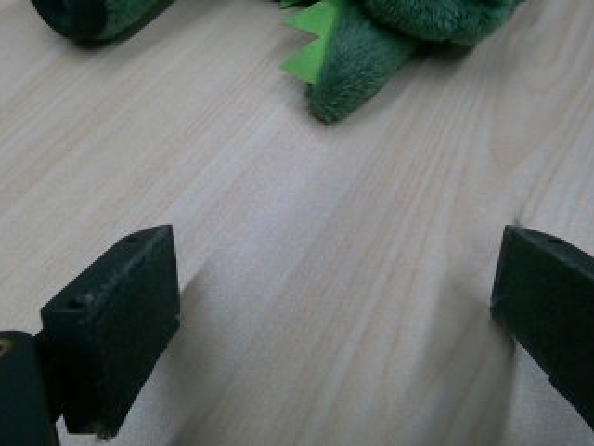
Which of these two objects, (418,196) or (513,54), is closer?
(418,196)

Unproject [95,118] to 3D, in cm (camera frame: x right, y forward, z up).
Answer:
(-6.7, 13.4, 3.5)

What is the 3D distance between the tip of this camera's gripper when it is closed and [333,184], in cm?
2.0

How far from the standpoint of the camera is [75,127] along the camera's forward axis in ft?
0.433

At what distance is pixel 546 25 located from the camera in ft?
0.507

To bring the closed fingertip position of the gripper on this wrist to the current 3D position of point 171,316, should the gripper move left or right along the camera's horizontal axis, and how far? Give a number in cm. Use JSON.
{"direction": "left", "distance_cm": 3.8}

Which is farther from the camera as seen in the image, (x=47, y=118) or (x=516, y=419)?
(x=47, y=118)

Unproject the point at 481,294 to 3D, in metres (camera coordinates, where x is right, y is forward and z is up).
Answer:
(0.048, 0.105, -0.019)

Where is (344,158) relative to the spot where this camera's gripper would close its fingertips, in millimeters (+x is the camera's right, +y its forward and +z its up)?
(4, 12, 27)

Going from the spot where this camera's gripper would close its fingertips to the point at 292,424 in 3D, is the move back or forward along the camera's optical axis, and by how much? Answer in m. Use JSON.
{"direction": "back", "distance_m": 0.023}

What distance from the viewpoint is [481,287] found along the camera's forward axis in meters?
0.105

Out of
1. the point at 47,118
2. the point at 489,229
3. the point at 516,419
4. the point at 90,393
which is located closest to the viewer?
the point at 90,393

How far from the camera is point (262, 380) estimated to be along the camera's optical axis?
9.5cm

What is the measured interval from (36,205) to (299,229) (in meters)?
0.078

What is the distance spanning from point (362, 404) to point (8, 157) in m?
0.128

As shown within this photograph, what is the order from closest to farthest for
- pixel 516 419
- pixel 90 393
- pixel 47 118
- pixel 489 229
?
pixel 90 393
pixel 516 419
pixel 489 229
pixel 47 118

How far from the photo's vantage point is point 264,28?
15.5cm

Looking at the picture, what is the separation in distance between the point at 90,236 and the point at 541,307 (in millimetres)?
112

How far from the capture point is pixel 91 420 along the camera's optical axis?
62mm

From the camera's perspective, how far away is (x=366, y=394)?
9.4cm

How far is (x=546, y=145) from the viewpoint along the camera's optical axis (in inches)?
5.01

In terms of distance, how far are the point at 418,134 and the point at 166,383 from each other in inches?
4.03

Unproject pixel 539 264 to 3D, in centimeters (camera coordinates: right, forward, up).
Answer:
(4.6, 7.6, -0.8)

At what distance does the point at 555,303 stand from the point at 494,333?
0.030 metres

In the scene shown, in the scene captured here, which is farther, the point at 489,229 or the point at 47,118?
the point at 47,118

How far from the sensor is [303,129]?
131mm

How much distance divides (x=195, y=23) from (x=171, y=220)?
3.43 inches
